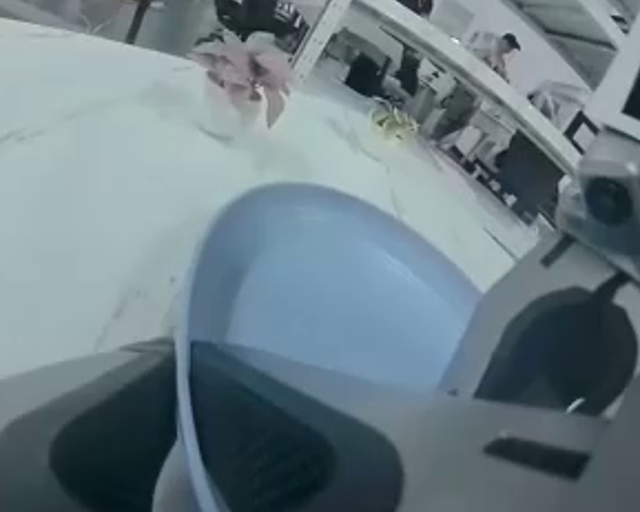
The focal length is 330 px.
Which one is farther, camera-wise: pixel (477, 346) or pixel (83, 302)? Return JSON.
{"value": "pixel (477, 346)"}

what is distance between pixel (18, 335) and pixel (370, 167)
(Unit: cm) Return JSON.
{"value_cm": 43.2}

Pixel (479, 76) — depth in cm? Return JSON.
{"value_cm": 103.0}

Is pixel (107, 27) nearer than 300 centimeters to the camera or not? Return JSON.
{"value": true}

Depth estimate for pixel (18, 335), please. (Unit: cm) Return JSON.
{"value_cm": 8.4}

